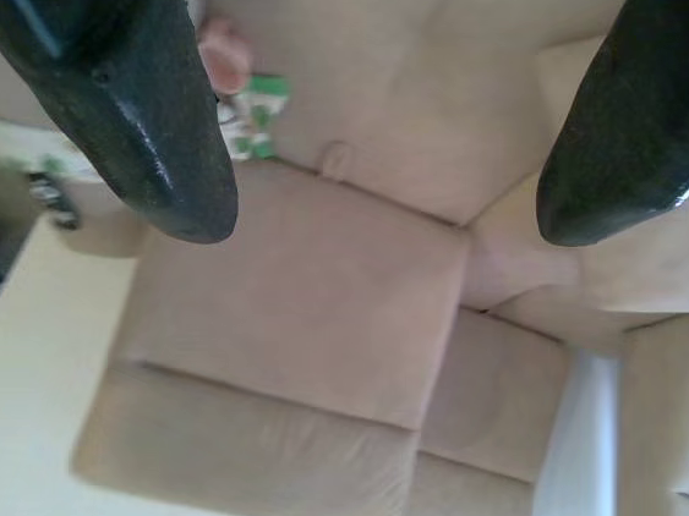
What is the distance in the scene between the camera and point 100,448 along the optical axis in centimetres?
81.3

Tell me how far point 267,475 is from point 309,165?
1.809 ft

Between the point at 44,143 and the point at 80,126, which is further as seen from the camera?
the point at 44,143

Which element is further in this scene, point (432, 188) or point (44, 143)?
point (432, 188)

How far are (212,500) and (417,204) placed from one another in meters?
0.648

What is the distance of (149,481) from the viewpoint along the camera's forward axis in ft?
2.680

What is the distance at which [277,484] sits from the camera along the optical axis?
84.8 cm

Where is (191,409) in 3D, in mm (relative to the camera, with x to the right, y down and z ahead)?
(-262, 261, 844)

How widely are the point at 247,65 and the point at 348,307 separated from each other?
17.26 inches

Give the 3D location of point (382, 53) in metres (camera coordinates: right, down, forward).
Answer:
(0.051, -0.268, 0.658)

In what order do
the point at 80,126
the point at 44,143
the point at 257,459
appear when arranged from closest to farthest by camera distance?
the point at 80,126 → the point at 44,143 → the point at 257,459

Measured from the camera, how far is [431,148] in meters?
0.811

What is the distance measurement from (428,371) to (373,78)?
539 millimetres

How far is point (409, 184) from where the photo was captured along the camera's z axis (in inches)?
35.32

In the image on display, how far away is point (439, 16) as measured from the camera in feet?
1.969

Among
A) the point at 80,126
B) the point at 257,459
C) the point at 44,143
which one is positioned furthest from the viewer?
the point at 257,459

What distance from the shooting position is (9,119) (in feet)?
2.031

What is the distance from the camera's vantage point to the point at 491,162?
0.820m

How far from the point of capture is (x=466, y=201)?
923 mm

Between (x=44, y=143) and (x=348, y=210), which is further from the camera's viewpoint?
(x=348, y=210)

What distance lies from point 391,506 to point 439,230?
1.742 feet

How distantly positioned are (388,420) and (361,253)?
31.6cm

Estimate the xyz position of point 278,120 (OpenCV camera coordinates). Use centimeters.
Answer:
(-10.3, -22.0, 80.2)
